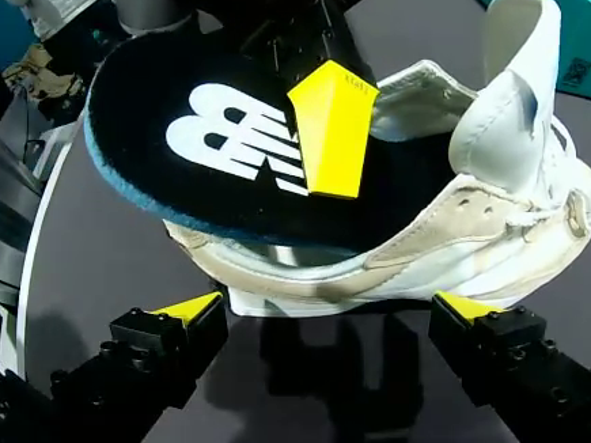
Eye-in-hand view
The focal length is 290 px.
Where along the depth axis is the shoe located at (485,223), counting from the camera? (in centimetres)
Answer: Approximately 8.5 centimetres
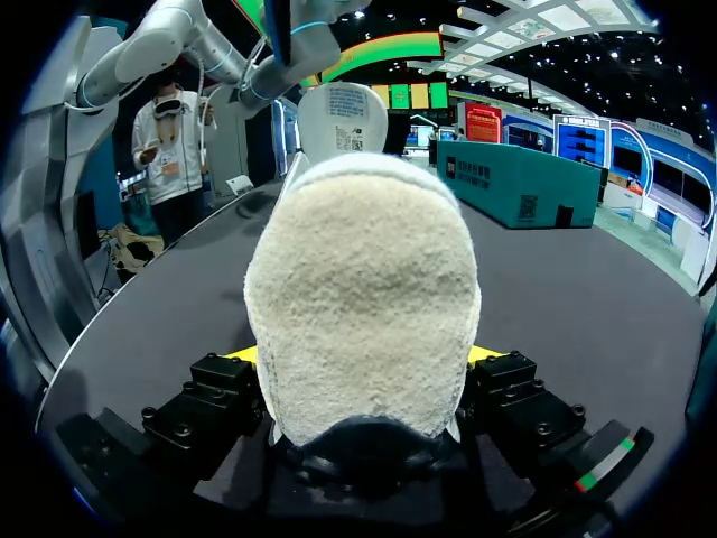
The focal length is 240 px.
Where along the depth axis is the pale tongue located at (341,118), counting from the camera? (in centimetres)
Answer: Approximately 14.8 centimetres
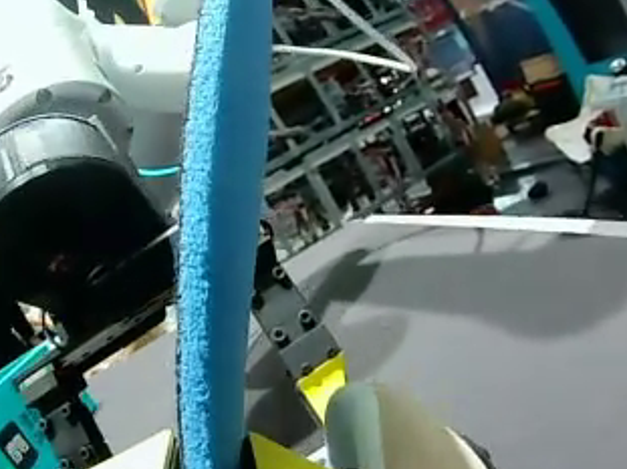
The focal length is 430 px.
Where along the depth axis is the surface at (503,296), counting from the camera? (in centimetres)
Answer: Approximately 34.0 centimetres
